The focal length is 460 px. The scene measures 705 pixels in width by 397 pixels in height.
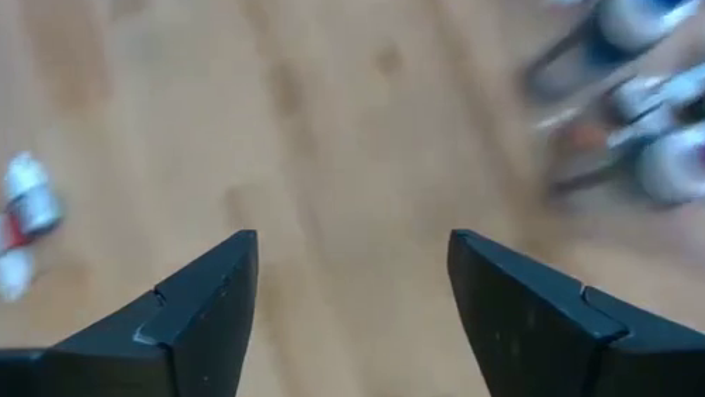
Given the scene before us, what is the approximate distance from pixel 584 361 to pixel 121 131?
27.9 centimetres

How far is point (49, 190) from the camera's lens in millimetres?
266

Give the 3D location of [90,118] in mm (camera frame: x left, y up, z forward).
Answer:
(163, 49, 272)

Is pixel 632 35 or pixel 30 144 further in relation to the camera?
pixel 30 144

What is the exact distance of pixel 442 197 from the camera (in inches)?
11.17

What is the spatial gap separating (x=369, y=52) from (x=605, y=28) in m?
0.131

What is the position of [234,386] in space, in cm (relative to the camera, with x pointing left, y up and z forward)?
(2.3, -3.6, 8.8)

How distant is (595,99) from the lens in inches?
11.69

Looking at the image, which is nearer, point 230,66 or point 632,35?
point 632,35

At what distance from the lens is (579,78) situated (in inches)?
10.16

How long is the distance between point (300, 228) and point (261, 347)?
0.072 m

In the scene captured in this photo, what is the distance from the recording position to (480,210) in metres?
0.285

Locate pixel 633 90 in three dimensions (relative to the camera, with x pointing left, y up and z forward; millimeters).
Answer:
(-179, 69, 299)

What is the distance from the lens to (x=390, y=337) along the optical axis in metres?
0.273

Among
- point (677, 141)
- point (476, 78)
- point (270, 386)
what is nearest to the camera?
point (677, 141)

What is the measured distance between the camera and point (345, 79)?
0.286 meters

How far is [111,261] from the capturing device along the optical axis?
0.265m

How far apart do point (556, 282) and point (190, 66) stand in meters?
0.261

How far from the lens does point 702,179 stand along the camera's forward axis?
0.624 feet

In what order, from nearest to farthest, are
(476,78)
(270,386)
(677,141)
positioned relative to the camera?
1. (677,141)
2. (270,386)
3. (476,78)

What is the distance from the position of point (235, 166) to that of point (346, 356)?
13.0cm
